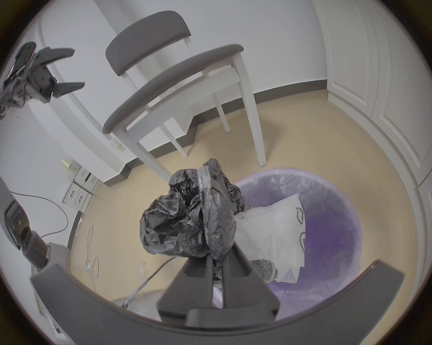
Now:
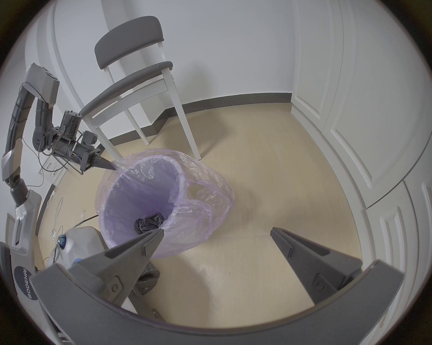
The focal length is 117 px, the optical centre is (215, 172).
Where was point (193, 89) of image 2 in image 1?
[223, 89]
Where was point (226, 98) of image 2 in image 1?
[260, 94]
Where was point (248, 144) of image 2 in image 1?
[309, 140]
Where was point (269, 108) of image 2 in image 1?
[306, 98]
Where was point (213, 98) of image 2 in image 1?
hidden
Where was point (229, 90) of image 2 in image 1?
[262, 85]
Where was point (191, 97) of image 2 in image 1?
[222, 98]
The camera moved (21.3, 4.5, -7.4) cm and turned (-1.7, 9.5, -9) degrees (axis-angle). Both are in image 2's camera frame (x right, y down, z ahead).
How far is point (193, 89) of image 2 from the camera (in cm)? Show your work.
Match in image 1: (223, 89)
Lens distortion: too large to triangulate
Depth: about 82.1 cm
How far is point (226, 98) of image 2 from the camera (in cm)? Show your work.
Match in image 1: (260, 94)
Lens distortion: too large to triangulate
Depth: about 87.8 cm
